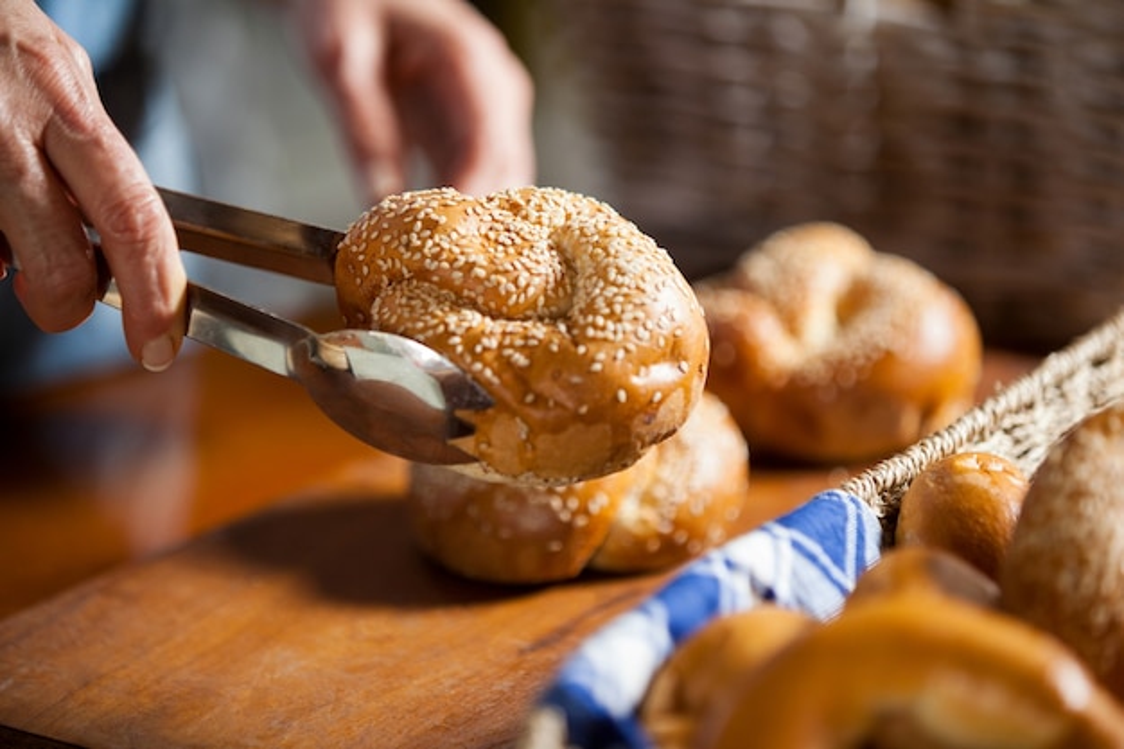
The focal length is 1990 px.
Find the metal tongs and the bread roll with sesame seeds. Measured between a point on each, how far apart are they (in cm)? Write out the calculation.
Metal tongs: pixel (325, 361), depth ≈ 50.7 cm
Bread roll with sesame seeds: pixel (537, 320), depth ≈ 53.1 cm
Difference across the image ≈ 5.5 cm
Depth difference = 53.1 - 50.7 = 2.4 cm
Distance = √(difference across the image² + depth difference²) = √(5.5² + 2.4²) = 6.0 cm
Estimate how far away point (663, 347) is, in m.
0.52
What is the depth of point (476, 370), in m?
0.51
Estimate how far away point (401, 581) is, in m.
0.65
